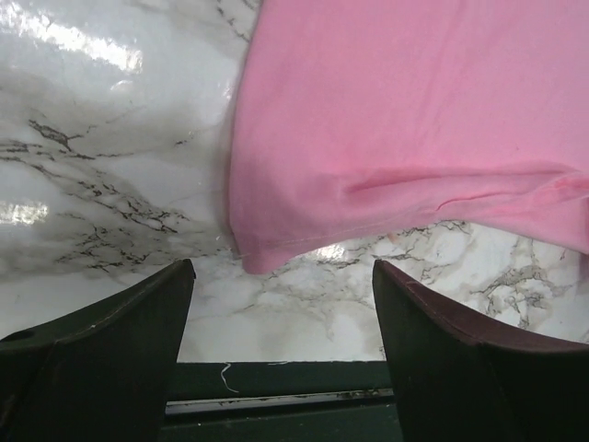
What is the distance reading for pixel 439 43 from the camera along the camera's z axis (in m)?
0.211

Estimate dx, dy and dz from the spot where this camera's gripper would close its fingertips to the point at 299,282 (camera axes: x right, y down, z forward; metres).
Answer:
(0.008, 0.015, 0.063)

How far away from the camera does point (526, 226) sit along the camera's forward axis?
0.297 m

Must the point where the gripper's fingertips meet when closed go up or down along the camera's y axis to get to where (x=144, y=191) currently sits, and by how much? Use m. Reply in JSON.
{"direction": "up", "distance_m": 0.034}

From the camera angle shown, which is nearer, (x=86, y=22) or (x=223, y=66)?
(x=86, y=22)

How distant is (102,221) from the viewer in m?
0.157

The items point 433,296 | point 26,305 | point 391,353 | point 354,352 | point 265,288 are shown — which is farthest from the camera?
point 354,352

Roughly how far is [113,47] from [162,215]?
72 mm

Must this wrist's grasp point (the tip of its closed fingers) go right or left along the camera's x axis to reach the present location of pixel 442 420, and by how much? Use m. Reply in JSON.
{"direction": "right", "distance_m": 0.040}

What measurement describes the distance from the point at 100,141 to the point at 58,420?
113mm

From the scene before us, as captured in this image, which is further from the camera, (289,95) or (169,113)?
(289,95)

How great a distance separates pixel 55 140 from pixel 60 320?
0.087 meters

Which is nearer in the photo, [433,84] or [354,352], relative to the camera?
[433,84]

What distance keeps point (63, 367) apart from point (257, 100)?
138 millimetres

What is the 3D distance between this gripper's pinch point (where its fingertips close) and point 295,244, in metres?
0.055

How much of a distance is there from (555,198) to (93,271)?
345mm

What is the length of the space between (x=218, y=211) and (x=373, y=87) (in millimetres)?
109

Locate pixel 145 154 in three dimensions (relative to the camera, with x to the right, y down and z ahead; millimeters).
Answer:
(-66, -31, 157)

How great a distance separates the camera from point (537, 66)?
0.254 metres

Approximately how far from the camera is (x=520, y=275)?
0.316 meters

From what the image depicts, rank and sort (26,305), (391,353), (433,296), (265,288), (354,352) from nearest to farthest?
(433,296), (391,353), (26,305), (265,288), (354,352)

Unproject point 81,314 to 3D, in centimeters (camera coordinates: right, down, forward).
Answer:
(-5.5, 2.3, 9.2)

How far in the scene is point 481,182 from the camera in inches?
9.94

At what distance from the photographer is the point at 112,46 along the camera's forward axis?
14.2 cm

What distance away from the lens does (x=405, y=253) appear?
0.245 m

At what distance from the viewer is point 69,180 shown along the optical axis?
0.147 m

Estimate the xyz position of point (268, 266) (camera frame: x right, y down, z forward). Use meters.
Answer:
(-0.016, 0.023, 0.200)
